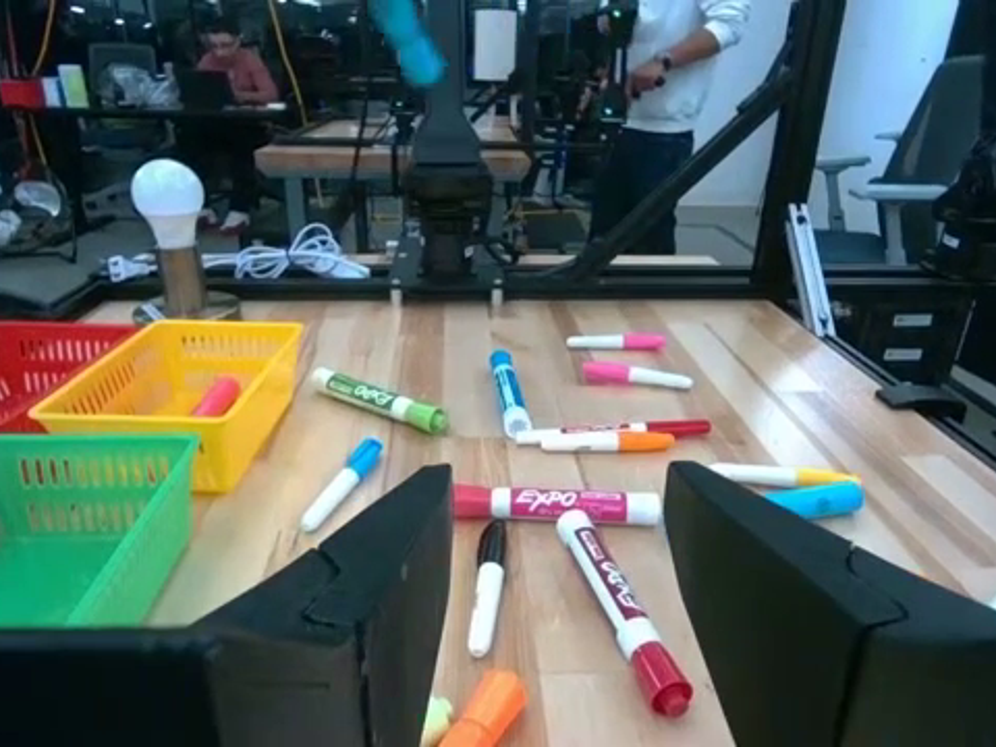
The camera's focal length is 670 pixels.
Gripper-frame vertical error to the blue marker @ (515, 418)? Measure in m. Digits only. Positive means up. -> -0.126
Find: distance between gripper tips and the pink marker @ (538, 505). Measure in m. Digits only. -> 0.269
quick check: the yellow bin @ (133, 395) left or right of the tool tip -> left
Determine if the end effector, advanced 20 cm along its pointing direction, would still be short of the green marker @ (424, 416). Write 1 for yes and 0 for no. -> 1
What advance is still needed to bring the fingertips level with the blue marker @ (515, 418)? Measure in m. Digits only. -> 0.328
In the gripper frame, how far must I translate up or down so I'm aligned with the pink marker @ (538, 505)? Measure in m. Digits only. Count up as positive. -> -0.137
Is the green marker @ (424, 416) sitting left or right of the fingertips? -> left
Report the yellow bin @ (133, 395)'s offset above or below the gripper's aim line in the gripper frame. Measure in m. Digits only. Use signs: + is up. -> -0.110
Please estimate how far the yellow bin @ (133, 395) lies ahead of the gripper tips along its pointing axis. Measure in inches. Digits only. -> 12.9
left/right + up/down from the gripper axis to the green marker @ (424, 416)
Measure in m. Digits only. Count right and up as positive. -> -0.067, -0.126
